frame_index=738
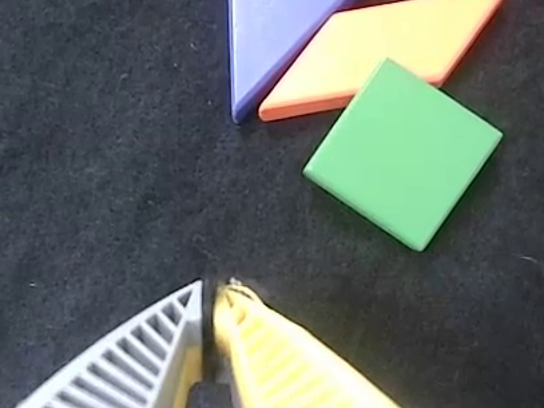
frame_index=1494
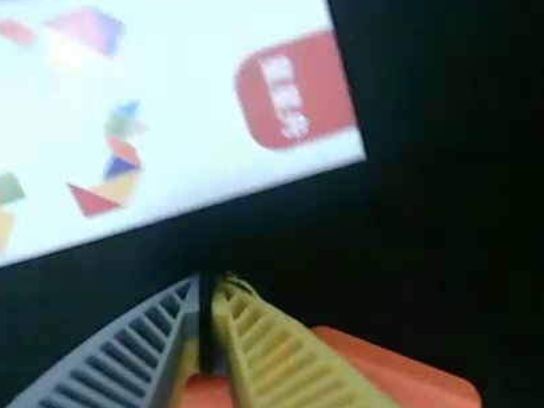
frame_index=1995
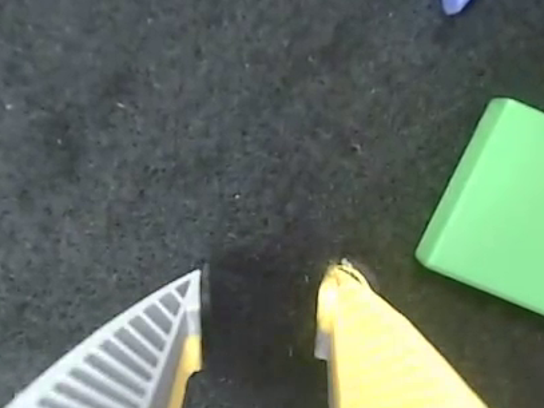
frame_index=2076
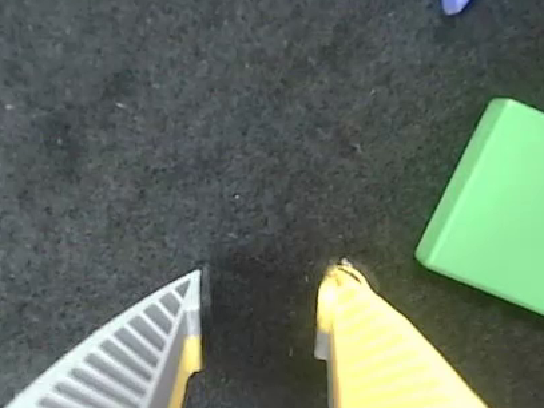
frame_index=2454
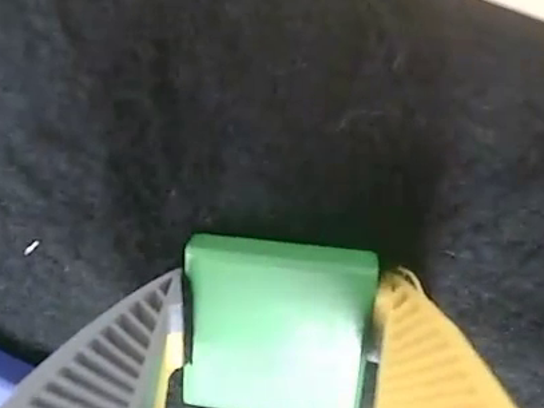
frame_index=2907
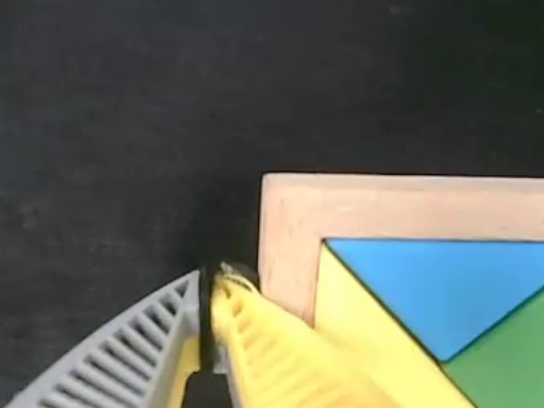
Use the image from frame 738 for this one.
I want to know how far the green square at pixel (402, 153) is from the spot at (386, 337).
4.5 cm
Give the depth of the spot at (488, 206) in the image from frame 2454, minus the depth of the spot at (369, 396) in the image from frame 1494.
2.3 cm
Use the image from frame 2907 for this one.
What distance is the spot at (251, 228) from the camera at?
11.1 cm
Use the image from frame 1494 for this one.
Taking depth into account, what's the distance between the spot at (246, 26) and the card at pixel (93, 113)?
3.6 cm
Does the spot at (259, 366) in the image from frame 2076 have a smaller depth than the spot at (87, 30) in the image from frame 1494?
nope
